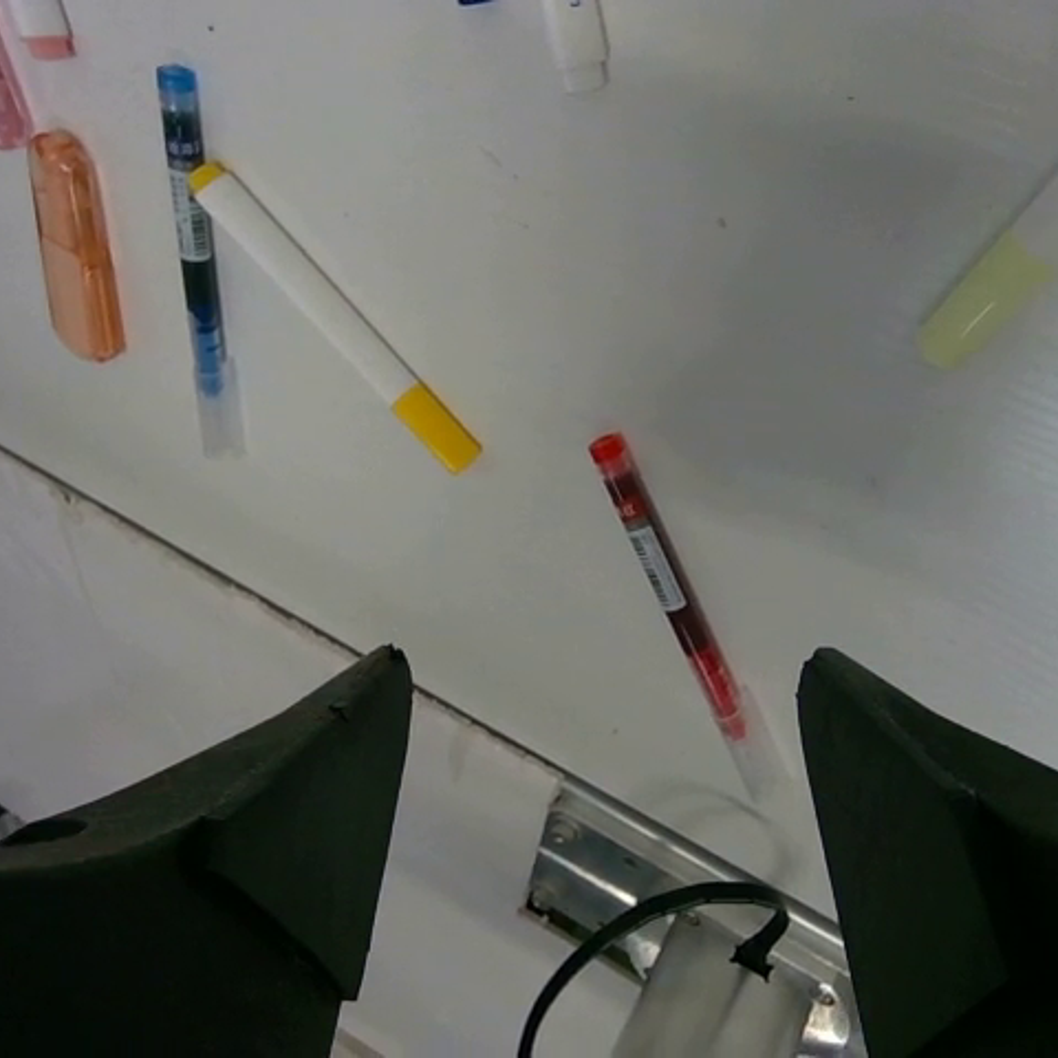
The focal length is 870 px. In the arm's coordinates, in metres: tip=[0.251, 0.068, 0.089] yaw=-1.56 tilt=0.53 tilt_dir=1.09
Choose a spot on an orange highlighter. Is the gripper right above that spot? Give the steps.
Orange highlighter: pixel (78, 263)
Going straight down, the gripper lands at: (792, 414)
Gap right in the picture ~ -0.262 m
Gap up in the picture ~ 0.007 m
Picture right, in the arm's axes = (cos(yaw), sin(yaw)) = (cos(-1.56), sin(-1.56)) = (0.011, -1.000)
Picture up, in the arm's axes = (-sin(yaw), cos(yaw)) = (1.000, 0.011)
Move = gap right * picture right + gap up * picture up = -0.262 * (0.011, -1.000) + 0.007 * (1.000, 0.011) = (0.004, 0.262) m
Goal = tip + move = (0.251, 0.068) + (0.004, 0.262) = (0.255, 0.330) m
Distance to move = sqrt(0.004**2 + 0.262**2) = 0.262 m
Lined up (within 0.02 m)? 0.262 >= 0.02, so no
